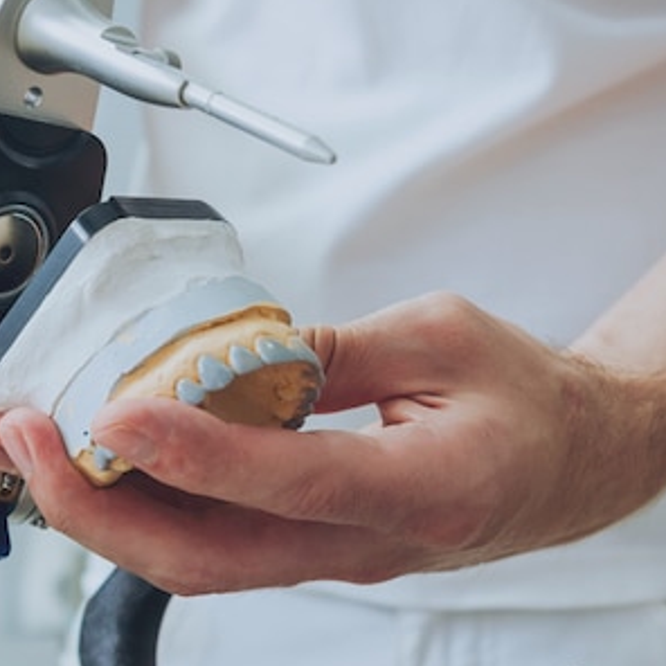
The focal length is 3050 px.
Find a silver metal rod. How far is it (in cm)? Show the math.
Location: (257, 124)
Edge pixels: (183, 88), (336, 158)
Size in pixels = √((336 - 183)² + (158 - 88)²) = 168 px
Physical size ≈ 3.8 cm
Distance from the camera = focal length × physical size / size in pixels = 3050 × 3.8 / 168 = 69.0 cm
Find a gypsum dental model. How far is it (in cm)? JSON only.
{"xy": [156, 340], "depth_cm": 70.4}
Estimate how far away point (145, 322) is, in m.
0.707
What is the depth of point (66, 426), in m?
0.720
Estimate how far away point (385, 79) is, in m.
1.047
